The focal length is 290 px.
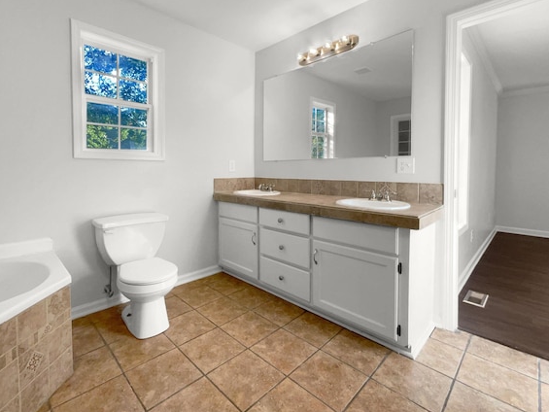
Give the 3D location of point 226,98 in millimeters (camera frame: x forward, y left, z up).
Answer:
(3012, 494, 1093)

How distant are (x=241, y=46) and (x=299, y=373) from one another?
303 centimetres

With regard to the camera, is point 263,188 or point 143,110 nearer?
point 143,110

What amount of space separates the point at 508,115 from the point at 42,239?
6417 millimetres

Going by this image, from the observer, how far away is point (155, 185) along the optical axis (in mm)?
2493

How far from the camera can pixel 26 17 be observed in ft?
5.89

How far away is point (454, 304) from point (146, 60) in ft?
9.80

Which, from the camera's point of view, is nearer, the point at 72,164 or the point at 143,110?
the point at 72,164

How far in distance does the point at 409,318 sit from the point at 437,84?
150 centimetres

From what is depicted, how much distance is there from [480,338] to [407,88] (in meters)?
1.73

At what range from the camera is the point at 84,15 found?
2.03 m

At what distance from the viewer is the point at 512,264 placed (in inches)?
135

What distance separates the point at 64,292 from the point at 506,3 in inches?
113

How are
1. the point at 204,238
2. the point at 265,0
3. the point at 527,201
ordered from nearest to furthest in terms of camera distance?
the point at 265,0 → the point at 204,238 → the point at 527,201

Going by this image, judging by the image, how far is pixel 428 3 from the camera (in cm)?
202

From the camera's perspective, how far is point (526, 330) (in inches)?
79.8

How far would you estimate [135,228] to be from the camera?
2140 mm

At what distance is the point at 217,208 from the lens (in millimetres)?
3001

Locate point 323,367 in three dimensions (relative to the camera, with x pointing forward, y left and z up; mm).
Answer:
(1610, -263, -890)

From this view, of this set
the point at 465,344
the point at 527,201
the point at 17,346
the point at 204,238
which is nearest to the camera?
the point at 17,346

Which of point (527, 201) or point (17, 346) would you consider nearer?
point (17, 346)

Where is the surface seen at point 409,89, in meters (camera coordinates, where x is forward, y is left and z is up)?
(2.14, -0.94, 0.81)

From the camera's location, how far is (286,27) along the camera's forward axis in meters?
2.74
